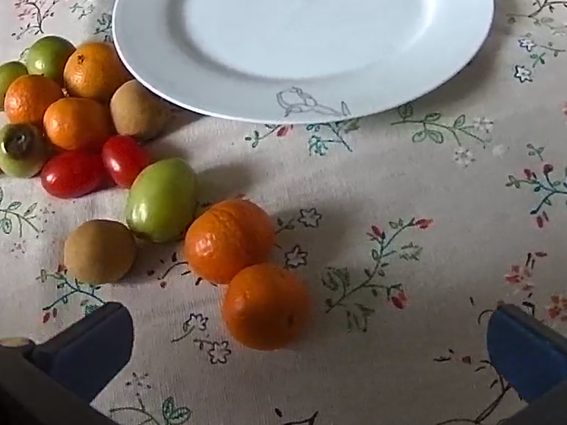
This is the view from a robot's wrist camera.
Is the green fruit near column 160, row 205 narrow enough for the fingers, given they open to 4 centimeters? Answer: Yep.
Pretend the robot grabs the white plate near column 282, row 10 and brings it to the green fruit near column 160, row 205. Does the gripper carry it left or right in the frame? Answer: Left.
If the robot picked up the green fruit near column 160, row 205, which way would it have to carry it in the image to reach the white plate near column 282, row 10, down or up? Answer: Up.
